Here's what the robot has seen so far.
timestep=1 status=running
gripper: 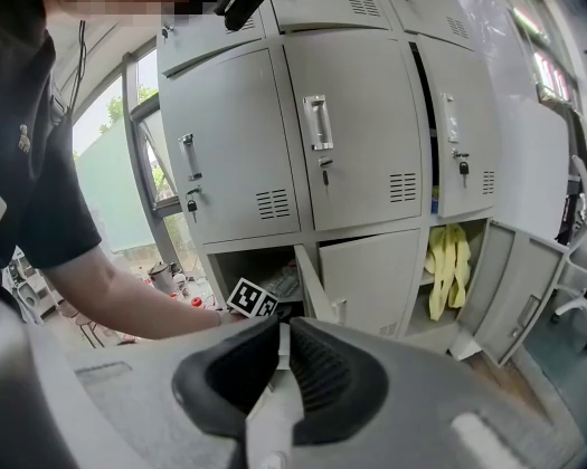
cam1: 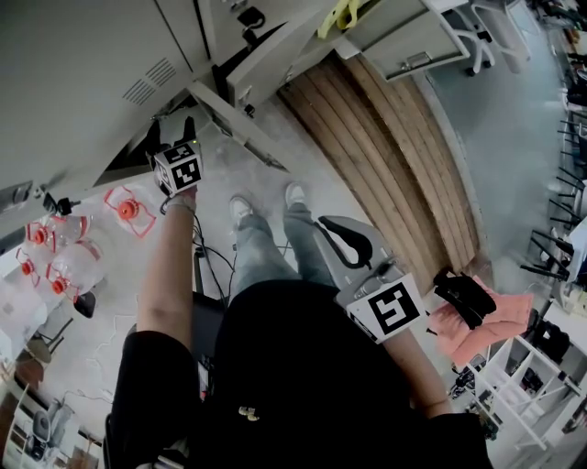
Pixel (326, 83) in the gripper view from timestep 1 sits 0.27 metres from the camera.
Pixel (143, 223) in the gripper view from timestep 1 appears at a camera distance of 1.21 metres.
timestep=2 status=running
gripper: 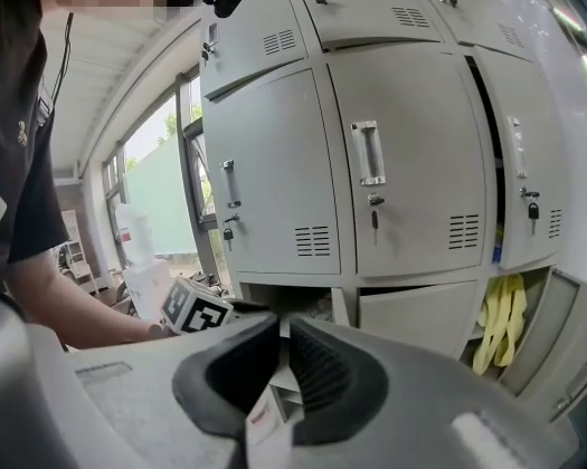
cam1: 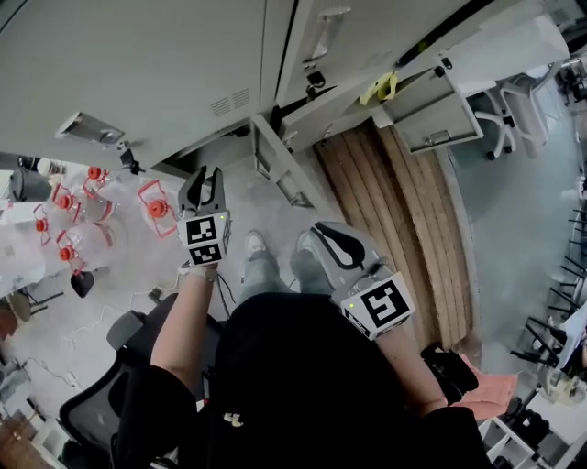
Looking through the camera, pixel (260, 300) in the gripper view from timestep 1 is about 0.33 metres away.
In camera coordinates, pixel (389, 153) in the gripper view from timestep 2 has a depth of 0.25 metres.
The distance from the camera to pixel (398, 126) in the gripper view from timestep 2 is 0.23 metres.
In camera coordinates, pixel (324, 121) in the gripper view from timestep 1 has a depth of 0.29 metres.
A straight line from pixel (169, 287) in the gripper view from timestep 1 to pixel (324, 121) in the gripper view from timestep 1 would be 1.45 metres long.
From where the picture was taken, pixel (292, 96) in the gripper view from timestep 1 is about 0.29 metres away.
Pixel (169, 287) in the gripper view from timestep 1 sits 1.09 metres from the camera.
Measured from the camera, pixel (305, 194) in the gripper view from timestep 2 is 0.32 metres away.
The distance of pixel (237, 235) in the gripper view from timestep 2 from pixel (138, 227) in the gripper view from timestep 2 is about 1.14 metres.
